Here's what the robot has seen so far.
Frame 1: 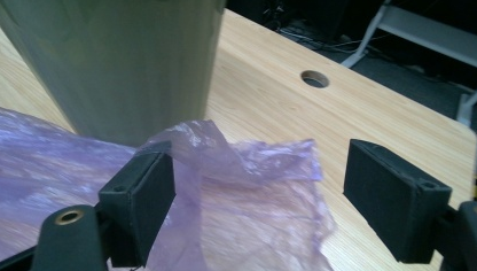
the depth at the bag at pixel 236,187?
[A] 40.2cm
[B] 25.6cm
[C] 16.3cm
B
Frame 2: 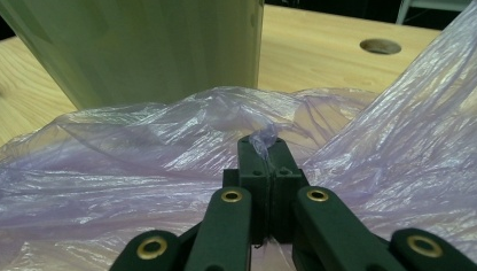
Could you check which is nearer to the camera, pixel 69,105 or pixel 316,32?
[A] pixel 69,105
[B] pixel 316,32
A
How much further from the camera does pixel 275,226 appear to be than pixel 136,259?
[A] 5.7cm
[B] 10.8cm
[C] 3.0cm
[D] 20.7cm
C
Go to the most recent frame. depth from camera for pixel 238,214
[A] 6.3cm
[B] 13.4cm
A
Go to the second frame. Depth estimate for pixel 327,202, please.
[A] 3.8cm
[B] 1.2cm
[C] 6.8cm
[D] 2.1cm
C
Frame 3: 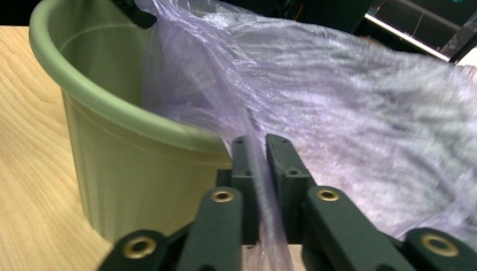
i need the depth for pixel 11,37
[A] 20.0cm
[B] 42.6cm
B
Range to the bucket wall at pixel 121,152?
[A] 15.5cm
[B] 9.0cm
A
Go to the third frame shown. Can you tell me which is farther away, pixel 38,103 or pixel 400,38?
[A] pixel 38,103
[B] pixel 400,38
B
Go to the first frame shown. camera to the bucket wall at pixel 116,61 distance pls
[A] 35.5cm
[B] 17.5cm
B
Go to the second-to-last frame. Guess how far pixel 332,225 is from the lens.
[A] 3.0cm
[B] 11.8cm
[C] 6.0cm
C
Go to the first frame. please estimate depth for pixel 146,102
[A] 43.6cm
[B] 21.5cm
B
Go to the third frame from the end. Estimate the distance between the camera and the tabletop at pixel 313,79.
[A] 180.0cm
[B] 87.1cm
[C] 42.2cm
C
